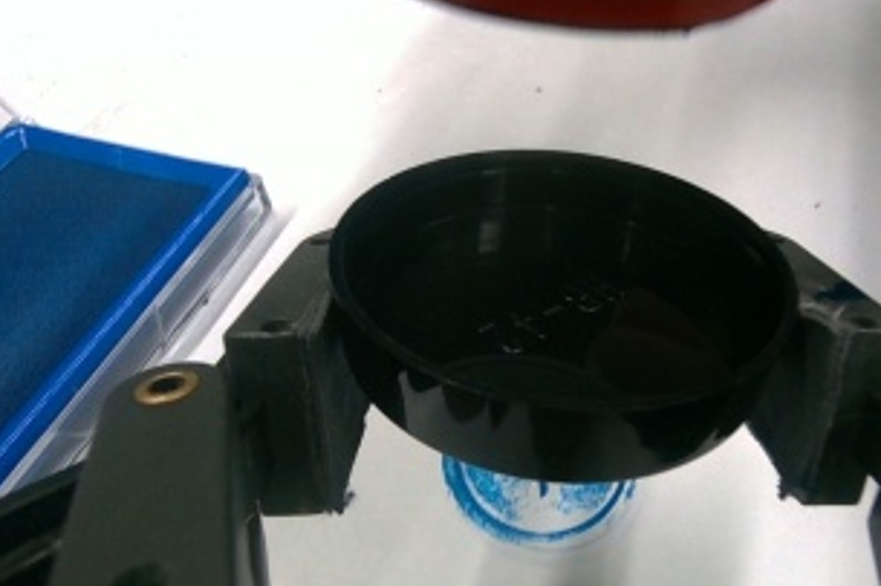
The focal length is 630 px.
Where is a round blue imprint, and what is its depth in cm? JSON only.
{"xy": [544, 515], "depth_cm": 13.5}
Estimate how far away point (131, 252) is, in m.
0.164
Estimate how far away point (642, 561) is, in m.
0.129
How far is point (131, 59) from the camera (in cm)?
24.7
